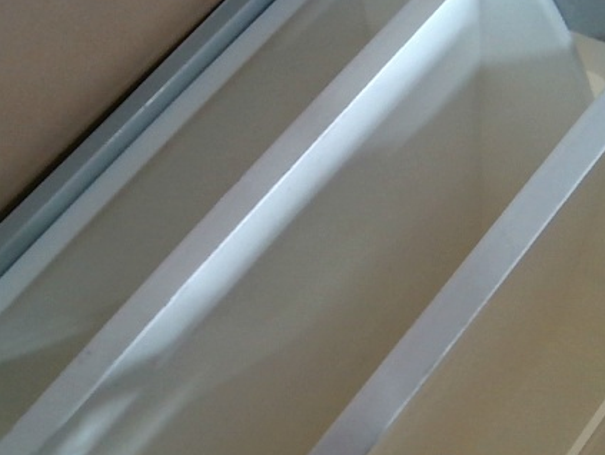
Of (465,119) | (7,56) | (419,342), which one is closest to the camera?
(419,342)

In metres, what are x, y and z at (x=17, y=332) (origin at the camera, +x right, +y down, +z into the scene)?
(-0.099, 0.037, 0.193)

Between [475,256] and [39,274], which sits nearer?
[475,256]

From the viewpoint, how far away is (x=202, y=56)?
214 mm

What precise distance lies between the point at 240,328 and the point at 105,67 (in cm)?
10.9

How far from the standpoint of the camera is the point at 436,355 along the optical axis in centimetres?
15.0

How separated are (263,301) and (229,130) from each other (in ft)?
0.228

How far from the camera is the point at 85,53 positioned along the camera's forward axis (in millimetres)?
201

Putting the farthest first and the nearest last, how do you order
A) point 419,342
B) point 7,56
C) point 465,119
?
point 465,119 → point 7,56 → point 419,342

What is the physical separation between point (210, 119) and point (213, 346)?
3.42 inches

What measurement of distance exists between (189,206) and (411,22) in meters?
0.099

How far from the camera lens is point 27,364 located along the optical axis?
193mm

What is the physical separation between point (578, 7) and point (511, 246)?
0.308 feet

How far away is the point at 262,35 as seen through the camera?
0.718ft

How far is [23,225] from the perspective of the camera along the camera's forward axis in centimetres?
19.6

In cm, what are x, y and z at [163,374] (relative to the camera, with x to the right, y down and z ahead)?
(-4.1, 4.3, 16.3)

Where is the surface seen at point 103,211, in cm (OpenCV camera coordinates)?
(-7.1, -0.6, 20.1)

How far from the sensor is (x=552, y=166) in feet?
0.560

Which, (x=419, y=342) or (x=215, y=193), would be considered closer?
(x=419, y=342)

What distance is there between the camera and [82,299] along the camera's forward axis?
0.645ft

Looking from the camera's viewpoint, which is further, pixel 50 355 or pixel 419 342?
pixel 50 355

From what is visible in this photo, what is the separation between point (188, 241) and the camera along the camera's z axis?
16.0 cm

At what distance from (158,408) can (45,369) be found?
0.052 metres
